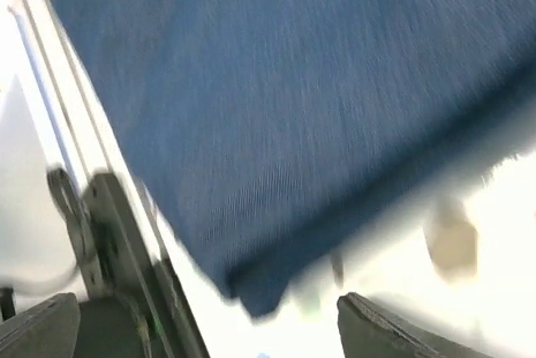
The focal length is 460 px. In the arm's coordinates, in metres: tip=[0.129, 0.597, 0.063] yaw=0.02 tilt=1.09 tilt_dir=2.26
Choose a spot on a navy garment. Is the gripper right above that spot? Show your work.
Navy garment: at (278, 98)
Spot straight below the gripper: (238, 295)
Error right in the image ≈ 0.027 m
Error up in the image ≈ 0.061 m
Image right, in the arm's axes = (cos(yaw), sin(yaw)) = (cos(0.02), sin(0.02)) = (1.000, 0.020)
Image up, in the arm's axes = (-sin(yaw), cos(yaw)) = (-0.020, 1.000)
Move = error right × image right + error up × image up = 0.027 × (1.000, 0.020) + 0.061 × (-0.020, 1.000) = (0.026, 0.062) m
New position = tip + move = (0.129, 0.597) + (0.026, 0.062) = (0.155, 0.659) m
Length of the move = √(0.026² + 0.062²) = 0.067 m
Lined up (within 0.02 m)? 0.067 ≥ 0.02, so no
